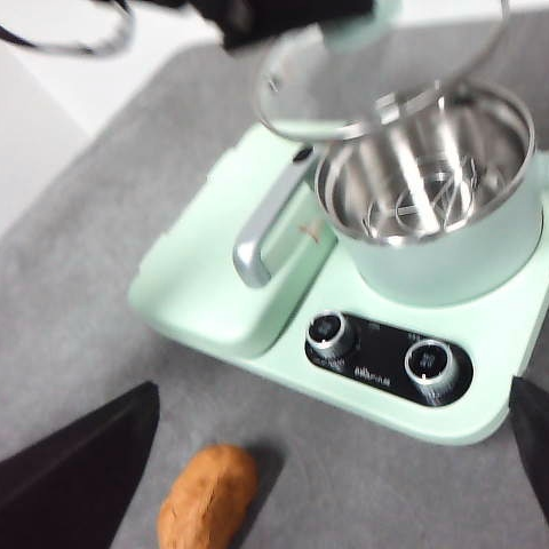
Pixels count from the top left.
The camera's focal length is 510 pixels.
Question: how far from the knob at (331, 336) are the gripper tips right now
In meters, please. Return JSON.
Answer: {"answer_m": 0.261}

